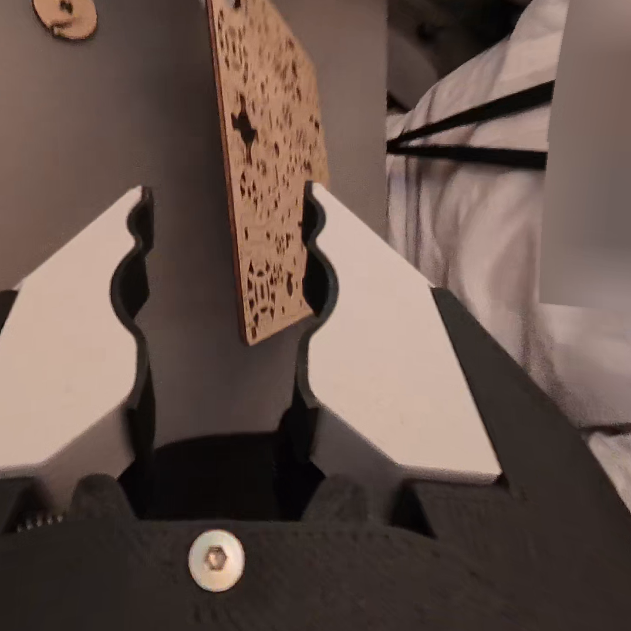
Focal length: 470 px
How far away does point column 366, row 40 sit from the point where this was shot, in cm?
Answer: Approx. 37 centimetres
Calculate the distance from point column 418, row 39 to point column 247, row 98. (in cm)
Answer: Approx. 195 centimetres
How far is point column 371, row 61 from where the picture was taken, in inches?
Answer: Approx. 15 inches
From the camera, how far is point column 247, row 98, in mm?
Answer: Approx. 181 millimetres
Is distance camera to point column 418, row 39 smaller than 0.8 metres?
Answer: No
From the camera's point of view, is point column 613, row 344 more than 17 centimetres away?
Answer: Yes
